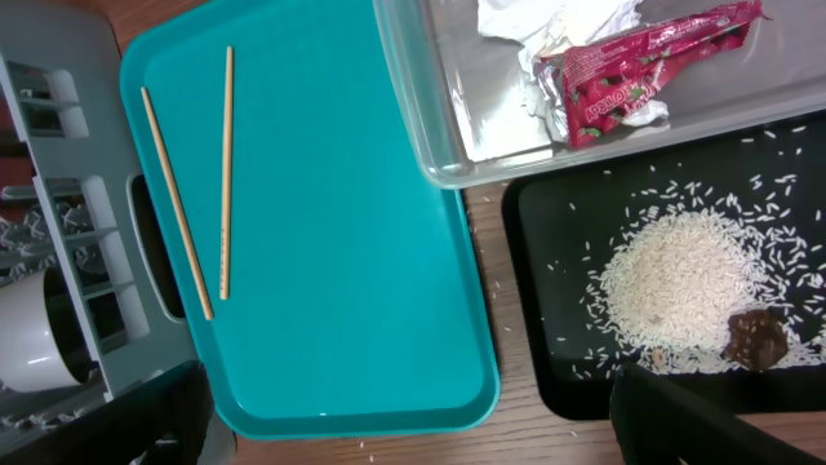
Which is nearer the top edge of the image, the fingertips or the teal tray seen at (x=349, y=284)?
the teal tray seen at (x=349, y=284)
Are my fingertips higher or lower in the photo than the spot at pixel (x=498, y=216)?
lower
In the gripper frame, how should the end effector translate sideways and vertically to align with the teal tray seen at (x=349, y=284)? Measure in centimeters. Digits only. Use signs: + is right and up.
-5.7, -13.2
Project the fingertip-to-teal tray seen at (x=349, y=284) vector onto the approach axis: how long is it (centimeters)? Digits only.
25.4
